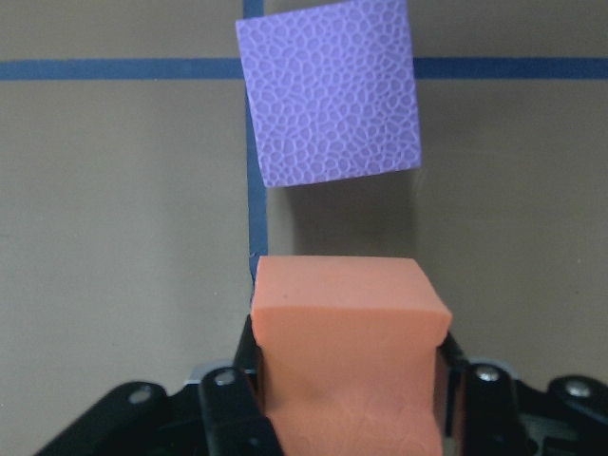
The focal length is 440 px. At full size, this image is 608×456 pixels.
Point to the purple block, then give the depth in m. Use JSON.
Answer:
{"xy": [330, 92], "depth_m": 0.153}

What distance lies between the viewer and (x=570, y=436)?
9.6 cm

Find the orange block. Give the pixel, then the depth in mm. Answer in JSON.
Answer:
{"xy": [347, 352], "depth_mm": 132}

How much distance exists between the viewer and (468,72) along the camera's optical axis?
21.3cm

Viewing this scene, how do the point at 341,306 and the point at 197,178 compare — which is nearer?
the point at 341,306

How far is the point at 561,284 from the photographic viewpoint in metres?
0.236

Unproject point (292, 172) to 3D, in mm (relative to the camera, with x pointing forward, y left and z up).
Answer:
(162, 7, 20)

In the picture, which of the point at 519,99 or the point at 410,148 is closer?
the point at 410,148

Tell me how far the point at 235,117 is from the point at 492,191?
13.5 cm

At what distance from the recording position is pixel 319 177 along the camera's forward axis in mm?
161

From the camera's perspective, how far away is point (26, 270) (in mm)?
248

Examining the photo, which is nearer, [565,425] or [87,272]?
[565,425]

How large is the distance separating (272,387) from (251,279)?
0.372ft

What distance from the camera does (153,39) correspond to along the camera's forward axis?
21.6 cm

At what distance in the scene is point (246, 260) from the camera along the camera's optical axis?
0.790ft

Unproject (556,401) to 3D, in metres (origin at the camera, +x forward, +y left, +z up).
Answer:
(0.103, -0.057, -0.041)

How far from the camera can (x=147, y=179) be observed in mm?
232

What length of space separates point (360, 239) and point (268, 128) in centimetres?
9.7

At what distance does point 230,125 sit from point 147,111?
42 mm
